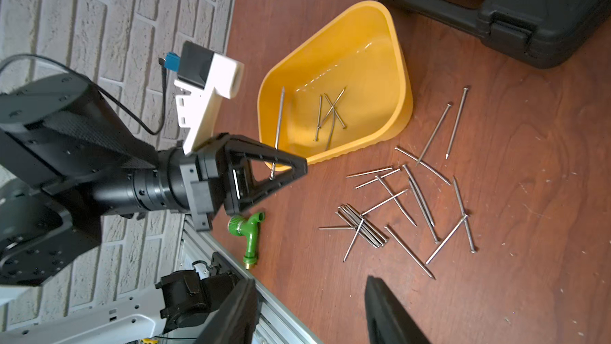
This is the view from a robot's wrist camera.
Q1. Suppose you drive the end effector forward by 70 cm. Would you still come up short of the green hose fitting at (241, 227)?
A: No
B: Yes
A1. A

